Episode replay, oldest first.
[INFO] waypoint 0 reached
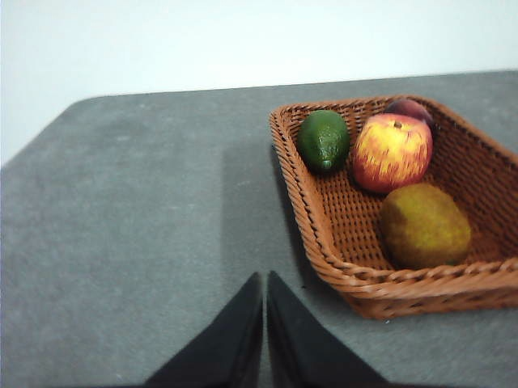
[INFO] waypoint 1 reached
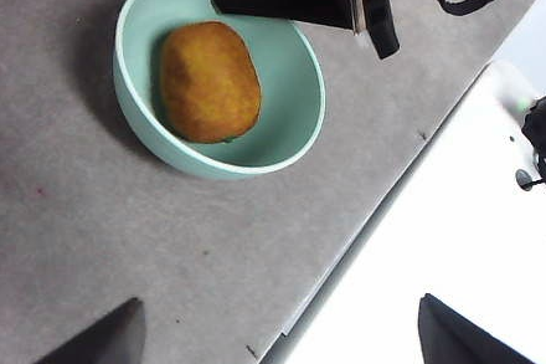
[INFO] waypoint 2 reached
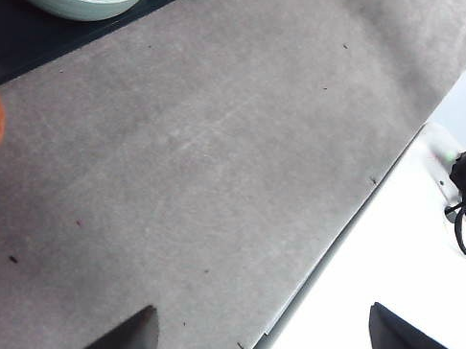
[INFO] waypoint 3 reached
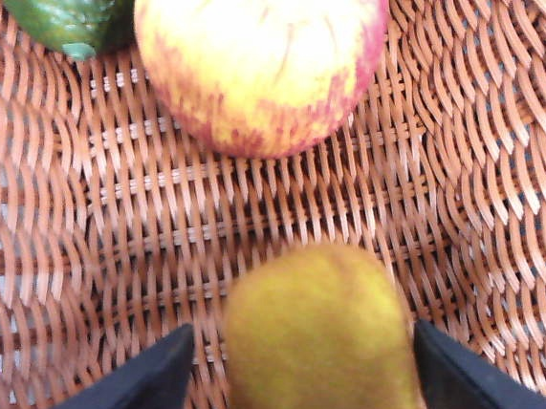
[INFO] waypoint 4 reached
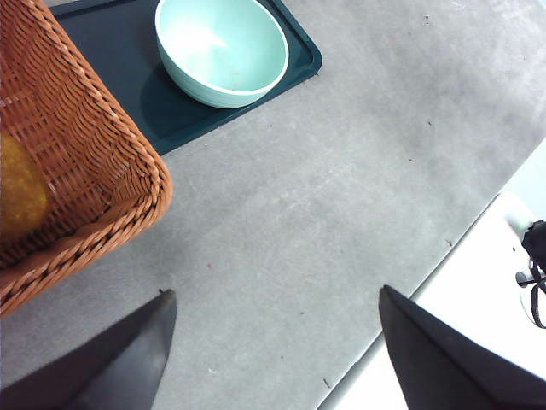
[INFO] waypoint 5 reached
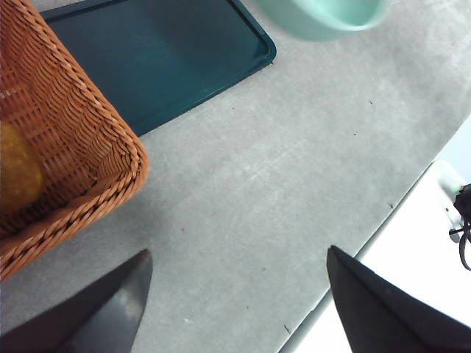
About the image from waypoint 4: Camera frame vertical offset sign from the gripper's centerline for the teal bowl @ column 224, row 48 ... up
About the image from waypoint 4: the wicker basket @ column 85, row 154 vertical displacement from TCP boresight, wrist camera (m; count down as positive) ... -0.003
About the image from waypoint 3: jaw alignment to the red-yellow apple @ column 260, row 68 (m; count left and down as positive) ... (0.012, -0.071)
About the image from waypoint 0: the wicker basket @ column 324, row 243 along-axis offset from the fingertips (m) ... 0.092
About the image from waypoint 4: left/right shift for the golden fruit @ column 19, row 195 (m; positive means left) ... 0.163
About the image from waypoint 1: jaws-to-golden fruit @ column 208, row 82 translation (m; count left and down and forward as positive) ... (0.041, -0.013, 0.194)
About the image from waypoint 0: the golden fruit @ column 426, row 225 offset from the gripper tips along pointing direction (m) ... 0.122
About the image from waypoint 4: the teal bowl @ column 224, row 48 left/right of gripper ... left
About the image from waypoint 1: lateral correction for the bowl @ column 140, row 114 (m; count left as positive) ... 0.069
